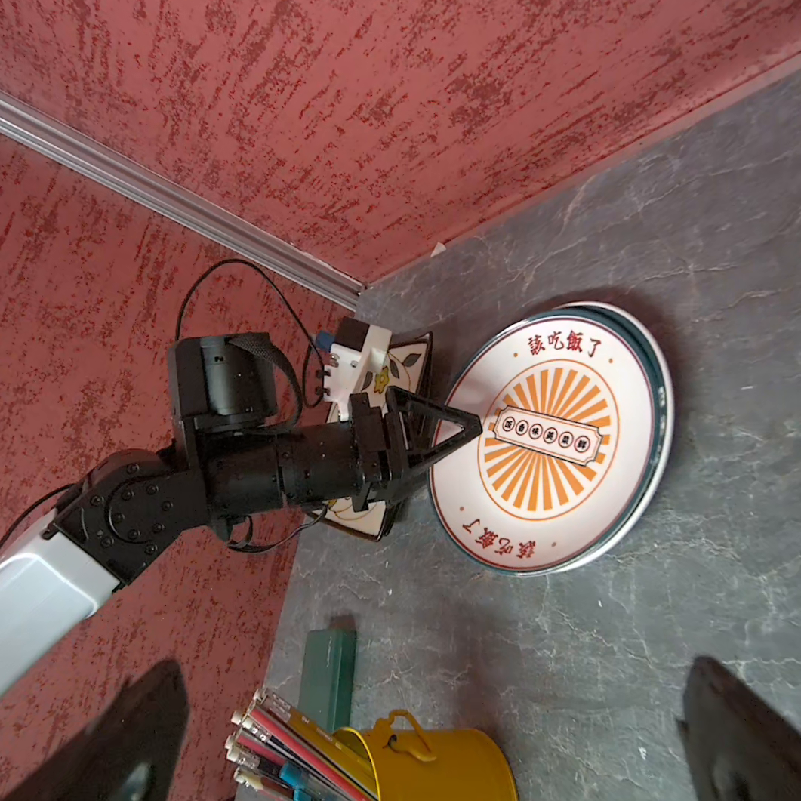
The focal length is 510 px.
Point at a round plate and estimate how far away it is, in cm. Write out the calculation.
Pixel: (548, 488)
Edges: (521, 573), (590, 302)
Span in pixels = sqrt((590 - 521)^2 + (573 - 302)^2) = 280 px
Real span: about 20.0 cm
Depth = focal length * real span / span in pixels = 510 * 20.0 / 280 = 36.4 cm
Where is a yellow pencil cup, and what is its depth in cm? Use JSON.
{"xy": [442, 774], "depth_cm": 32.3}
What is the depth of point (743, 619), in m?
0.277
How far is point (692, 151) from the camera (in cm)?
39.3
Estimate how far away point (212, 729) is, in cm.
69.3
